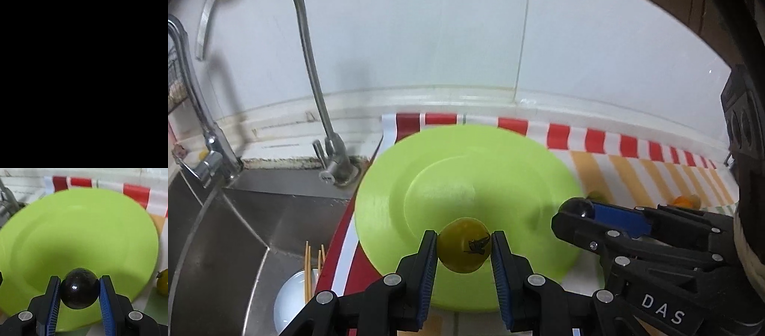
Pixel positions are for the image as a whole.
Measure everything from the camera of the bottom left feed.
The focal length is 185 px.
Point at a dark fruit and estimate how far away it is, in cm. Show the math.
Pixel: (79, 291)
Endpoints: (64, 278), (95, 301)
Size in the image = sqrt((95 - 64)^2 + (301 - 278)^2) = 39 px
Real size: about 2.5 cm
Depth = focal length * real size / size in the image = 185 * 2.5 / 39 = 11.9 cm
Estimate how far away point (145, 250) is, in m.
0.190
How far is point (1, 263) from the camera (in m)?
0.224
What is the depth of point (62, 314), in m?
0.162
